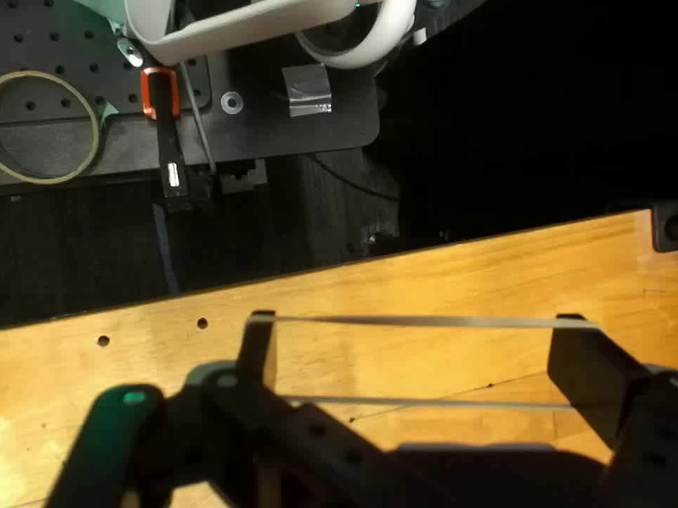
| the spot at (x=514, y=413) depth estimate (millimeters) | 526 |
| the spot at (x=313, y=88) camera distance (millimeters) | 444 |
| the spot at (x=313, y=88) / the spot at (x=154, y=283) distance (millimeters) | 967 |
